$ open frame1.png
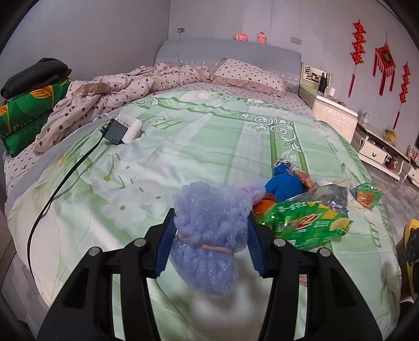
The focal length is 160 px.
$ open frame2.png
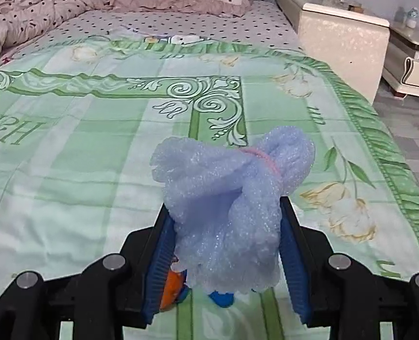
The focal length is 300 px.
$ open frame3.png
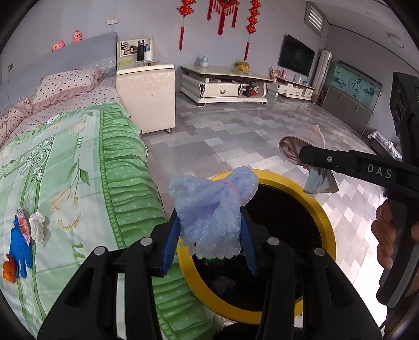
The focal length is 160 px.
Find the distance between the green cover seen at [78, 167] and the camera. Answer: Approx. 28.6 cm
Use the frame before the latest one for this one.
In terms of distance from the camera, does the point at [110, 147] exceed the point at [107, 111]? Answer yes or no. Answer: No
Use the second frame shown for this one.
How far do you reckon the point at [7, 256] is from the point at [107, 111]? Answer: Approx. 34.2 cm
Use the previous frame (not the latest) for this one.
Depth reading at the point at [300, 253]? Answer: Approx. 8.6 cm
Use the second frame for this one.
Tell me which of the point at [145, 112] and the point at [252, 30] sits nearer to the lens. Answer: The point at [145, 112]
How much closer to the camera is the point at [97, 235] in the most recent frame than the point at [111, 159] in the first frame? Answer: 11.7 cm
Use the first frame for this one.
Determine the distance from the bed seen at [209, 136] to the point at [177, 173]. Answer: Approx. 17.1 cm
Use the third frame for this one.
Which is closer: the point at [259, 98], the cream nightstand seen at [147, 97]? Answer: The cream nightstand seen at [147, 97]
